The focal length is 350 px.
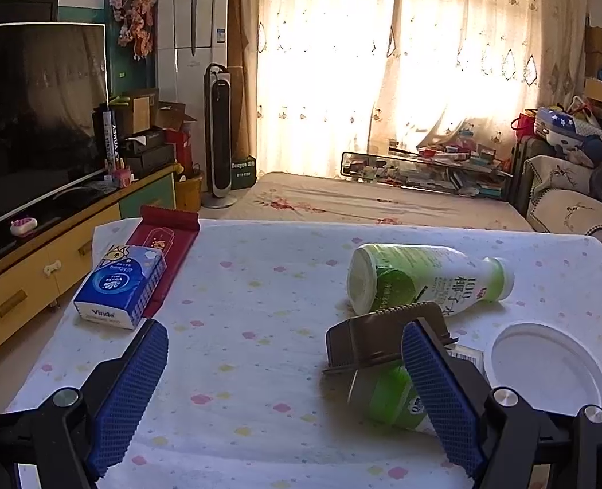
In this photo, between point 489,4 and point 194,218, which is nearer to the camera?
point 194,218

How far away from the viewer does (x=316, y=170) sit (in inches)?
109.28

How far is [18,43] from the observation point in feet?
3.099

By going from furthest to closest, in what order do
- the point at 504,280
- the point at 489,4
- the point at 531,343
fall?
1. the point at 489,4
2. the point at 504,280
3. the point at 531,343

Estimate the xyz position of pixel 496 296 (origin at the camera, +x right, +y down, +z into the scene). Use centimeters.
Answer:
(17.1, 4.5, 27.2)

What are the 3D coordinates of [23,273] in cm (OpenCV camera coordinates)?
(-100.8, 11.5, 99.0)

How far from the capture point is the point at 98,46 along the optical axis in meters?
1.433

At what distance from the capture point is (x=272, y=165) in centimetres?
281.5

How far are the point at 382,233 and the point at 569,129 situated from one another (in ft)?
7.227

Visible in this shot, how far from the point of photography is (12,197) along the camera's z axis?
44.41 inches

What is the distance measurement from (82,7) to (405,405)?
2.342 meters

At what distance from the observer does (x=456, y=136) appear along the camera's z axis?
242.1cm

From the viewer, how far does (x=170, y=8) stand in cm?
186.3

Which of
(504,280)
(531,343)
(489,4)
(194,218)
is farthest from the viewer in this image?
(489,4)

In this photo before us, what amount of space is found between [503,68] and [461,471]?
9.346 ft

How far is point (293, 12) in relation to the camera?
226.1 cm

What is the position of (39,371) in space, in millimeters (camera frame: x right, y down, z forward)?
(-180, 90, 183)

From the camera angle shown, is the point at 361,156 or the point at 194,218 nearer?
the point at 194,218

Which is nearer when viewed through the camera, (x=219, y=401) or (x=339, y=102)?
(x=219, y=401)

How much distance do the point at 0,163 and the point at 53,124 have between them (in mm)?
359

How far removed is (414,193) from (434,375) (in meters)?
2.267

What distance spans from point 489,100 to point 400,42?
0.809 m

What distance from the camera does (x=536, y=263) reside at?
1.071 feet
